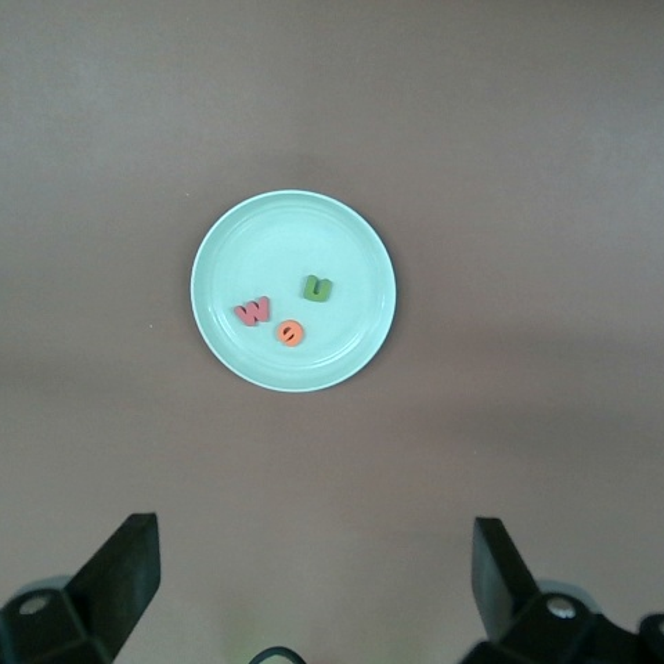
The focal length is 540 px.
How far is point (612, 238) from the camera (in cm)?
53.4
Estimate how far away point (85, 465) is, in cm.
59.1
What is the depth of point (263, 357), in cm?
55.1
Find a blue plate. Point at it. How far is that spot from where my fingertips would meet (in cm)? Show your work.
Where the fingertips would meet: at (321, 529), depth ≈ 16.4 cm
Blue plate: at (280, 238), depth ≈ 52.6 cm
Ahead = object depth − fingertip depth = 52.6 − 16.4 = 36.2 cm
Right of the fingertips ≈ -6.4 cm
Down from the fingertips ≈ -15.4 cm
Distance = √(ahead² + right² + down²) = √(36.2² + (-6.4)² + (-15.4)²) = 39.9 cm
